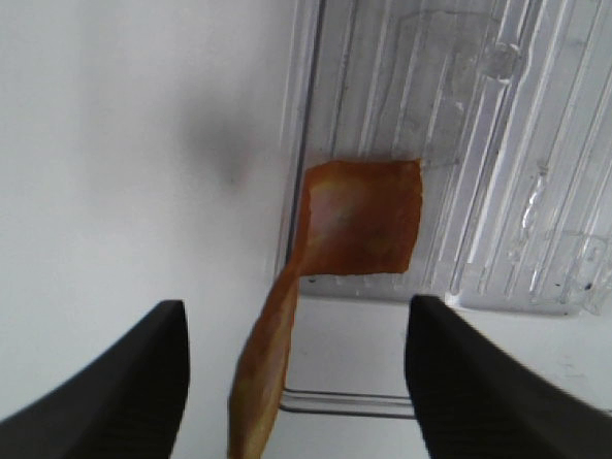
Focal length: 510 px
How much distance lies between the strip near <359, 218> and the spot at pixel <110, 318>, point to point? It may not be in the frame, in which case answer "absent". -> Close to 10.1 centimeters.
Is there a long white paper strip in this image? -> no
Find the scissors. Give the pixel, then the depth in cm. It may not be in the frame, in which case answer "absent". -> absent
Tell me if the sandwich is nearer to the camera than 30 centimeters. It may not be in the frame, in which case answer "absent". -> absent
